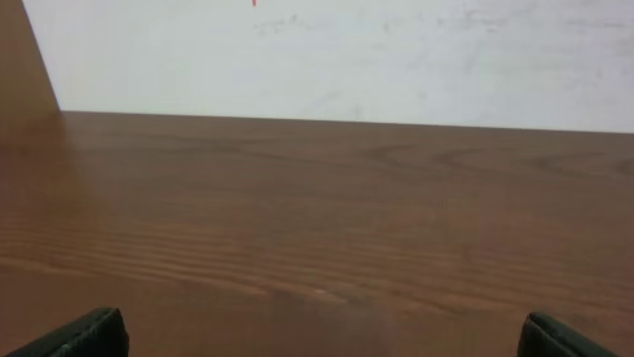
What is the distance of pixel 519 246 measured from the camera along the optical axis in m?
0.371

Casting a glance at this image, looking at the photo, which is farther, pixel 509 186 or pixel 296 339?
pixel 509 186

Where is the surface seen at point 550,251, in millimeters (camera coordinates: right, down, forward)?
(203, 64, 363)

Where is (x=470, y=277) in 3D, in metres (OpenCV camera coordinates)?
(0.124, 0.081, 0.340)

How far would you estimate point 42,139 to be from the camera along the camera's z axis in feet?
1.972

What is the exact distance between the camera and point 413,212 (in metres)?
0.421

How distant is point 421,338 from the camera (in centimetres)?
29.0

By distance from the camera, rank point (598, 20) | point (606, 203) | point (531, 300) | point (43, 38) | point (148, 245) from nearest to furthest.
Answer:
point (531, 300) < point (148, 245) < point (606, 203) < point (598, 20) < point (43, 38)

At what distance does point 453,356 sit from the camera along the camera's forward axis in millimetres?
277

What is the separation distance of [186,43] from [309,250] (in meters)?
0.391

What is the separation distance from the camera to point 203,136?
59.1 cm

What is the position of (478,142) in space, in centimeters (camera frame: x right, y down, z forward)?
(21.1, -4.6, 55.0)

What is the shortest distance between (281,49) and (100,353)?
550 millimetres

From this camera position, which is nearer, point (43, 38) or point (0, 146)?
point (0, 146)

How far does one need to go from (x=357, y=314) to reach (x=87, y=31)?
576mm

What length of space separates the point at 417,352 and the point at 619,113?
49.4cm

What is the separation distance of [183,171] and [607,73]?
557mm

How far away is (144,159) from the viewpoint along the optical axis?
0.537m

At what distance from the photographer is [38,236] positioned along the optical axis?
405mm

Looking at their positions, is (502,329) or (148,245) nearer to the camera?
(502,329)

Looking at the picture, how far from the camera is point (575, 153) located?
0.517 m

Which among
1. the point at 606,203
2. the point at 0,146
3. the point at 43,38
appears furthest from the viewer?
the point at 43,38

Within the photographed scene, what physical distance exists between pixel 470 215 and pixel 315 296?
18.5 cm
